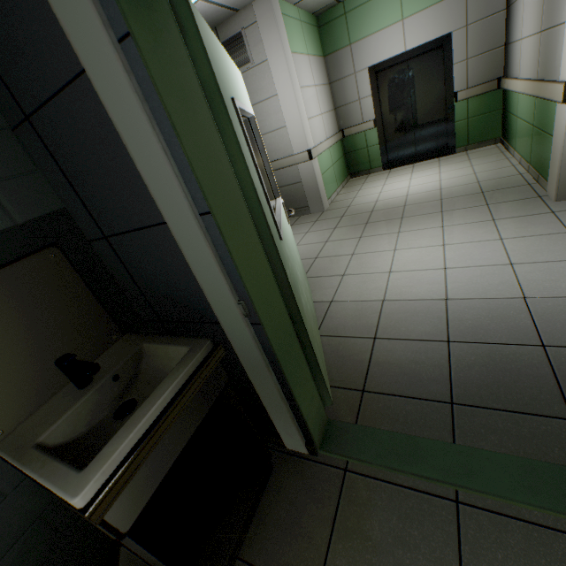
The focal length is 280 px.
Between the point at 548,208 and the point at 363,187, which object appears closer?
the point at 548,208

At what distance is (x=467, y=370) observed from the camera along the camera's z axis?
1.75 meters

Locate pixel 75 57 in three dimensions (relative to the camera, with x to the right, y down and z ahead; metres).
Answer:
(-0.61, -0.66, 0.83)

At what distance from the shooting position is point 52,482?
30.7 inches

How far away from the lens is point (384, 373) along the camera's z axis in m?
1.92

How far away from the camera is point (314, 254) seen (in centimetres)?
396

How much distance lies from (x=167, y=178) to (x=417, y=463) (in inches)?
65.8

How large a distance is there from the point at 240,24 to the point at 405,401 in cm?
563

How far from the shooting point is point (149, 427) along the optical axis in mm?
882

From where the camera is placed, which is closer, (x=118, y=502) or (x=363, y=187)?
(x=118, y=502)

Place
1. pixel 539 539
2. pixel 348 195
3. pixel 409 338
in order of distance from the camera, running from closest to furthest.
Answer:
pixel 539 539 → pixel 409 338 → pixel 348 195

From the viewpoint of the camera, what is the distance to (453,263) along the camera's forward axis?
2734 millimetres

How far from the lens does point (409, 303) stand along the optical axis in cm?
244

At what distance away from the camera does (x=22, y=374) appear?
1092 mm

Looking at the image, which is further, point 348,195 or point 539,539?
point 348,195

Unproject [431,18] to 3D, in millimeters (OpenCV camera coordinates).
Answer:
(2693, -4815, 5145)

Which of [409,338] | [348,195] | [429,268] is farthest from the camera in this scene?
[348,195]

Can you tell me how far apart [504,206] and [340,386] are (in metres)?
3.13

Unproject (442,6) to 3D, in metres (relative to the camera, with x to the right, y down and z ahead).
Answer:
(2.83, -4.89, 5.01)

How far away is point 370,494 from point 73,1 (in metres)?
2.08

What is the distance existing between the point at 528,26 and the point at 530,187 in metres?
2.14

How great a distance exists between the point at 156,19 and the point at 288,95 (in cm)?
453

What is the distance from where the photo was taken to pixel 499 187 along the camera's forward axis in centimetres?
391
